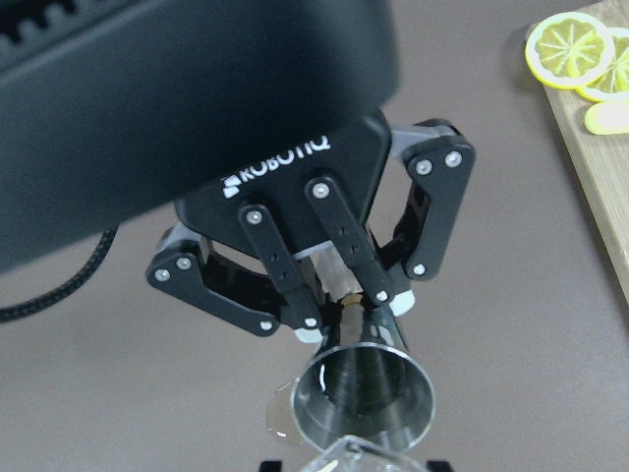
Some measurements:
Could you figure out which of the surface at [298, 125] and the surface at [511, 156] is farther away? the surface at [511, 156]
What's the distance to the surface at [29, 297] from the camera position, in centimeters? around 39.4 centimetres
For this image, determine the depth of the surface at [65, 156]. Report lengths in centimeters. around 7.0 centimetres
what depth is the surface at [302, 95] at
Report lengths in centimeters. around 6.8 centimetres
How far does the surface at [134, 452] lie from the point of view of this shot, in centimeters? around 36.5 centimetres
